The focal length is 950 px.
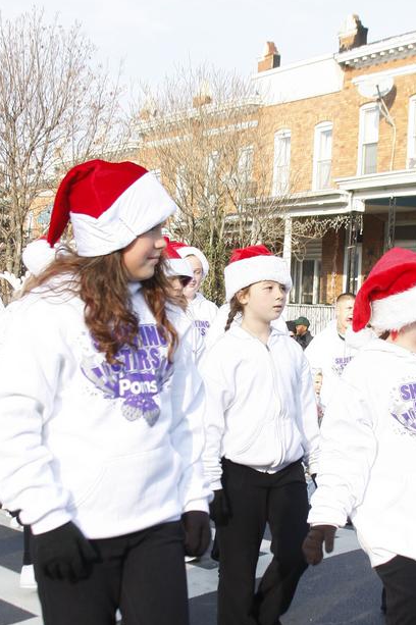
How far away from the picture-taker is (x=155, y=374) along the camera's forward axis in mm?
3008

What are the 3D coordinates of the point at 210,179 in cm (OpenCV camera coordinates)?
(7, -351, 2569)

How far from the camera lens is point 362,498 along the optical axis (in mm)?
3818

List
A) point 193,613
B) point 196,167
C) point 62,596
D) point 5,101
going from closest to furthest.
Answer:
point 62,596, point 193,613, point 5,101, point 196,167

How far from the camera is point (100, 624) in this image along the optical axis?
2.79 meters

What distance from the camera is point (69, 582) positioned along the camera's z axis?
109 inches

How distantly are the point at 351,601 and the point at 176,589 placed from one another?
3.29 metres

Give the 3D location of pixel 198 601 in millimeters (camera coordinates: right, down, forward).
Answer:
(-63, 1809, 5850)

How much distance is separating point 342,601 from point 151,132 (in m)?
20.5

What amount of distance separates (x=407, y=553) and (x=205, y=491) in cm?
102

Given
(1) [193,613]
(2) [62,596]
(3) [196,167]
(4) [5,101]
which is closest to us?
(2) [62,596]

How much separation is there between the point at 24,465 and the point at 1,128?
1955 centimetres

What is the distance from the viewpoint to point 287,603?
4.66m

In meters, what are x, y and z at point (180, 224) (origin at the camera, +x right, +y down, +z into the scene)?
(-0.72, -2.33, 25.71)

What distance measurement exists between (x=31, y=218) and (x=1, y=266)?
1.36 m

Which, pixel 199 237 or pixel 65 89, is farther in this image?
pixel 199 237

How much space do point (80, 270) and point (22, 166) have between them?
760 inches

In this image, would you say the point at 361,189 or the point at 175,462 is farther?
the point at 361,189

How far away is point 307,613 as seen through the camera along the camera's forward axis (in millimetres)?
5609

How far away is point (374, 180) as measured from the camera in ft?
77.1

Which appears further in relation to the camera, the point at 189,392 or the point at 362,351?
the point at 362,351

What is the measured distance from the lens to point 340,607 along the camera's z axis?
5720mm

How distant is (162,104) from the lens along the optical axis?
2559 cm
